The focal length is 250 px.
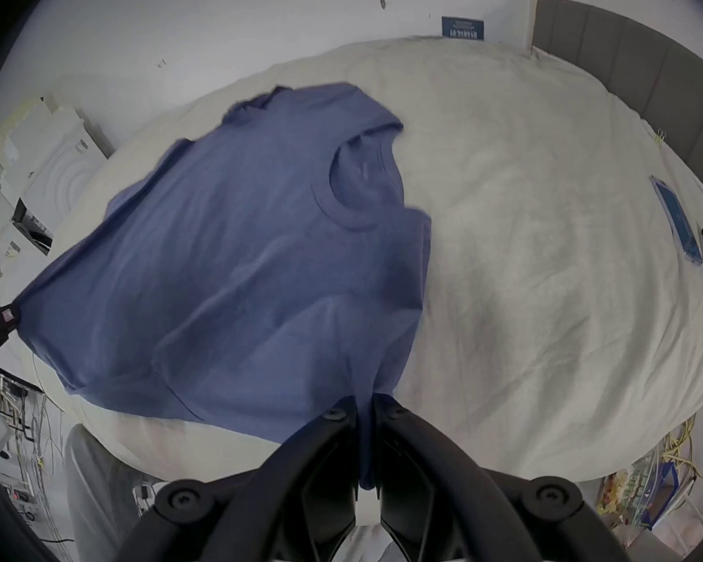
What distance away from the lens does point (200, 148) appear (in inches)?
14.05

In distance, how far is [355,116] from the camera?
0.290 m

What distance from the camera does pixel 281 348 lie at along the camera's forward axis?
0.578ft

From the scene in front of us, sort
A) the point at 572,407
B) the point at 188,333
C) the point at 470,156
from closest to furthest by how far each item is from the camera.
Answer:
1. the point at 572,407
2. the point at 188,333
3. the point at 470,156

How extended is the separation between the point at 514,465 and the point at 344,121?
15.46 inches

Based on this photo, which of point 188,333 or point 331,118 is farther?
point 331,118

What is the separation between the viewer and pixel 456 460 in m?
0.054

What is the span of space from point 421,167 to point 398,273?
0.134 metres

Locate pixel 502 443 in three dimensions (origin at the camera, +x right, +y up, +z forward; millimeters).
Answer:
(95, -104, 117)

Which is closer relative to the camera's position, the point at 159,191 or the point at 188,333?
the point at 188,333

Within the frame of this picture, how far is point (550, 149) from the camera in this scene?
0.220 m

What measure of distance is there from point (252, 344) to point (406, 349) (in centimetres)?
12.0

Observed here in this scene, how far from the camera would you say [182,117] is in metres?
0.622

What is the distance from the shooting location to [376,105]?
30.0 centimetres

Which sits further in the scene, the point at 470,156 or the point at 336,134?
the point at 336,134

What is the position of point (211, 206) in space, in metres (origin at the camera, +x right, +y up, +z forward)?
(-0.170, 0.091, 0.267)

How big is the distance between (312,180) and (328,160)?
33 millimetres

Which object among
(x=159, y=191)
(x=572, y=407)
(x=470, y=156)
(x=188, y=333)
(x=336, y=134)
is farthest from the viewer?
(x=159, y=191)

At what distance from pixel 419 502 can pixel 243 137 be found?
446 millimetres

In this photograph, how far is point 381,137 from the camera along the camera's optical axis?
0.266 meters

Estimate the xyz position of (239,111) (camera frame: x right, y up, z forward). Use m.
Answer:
(-0.212, 0.310, 0.366)

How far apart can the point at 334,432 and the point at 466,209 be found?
0.203 m

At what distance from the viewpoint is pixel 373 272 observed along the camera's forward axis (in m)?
0.182
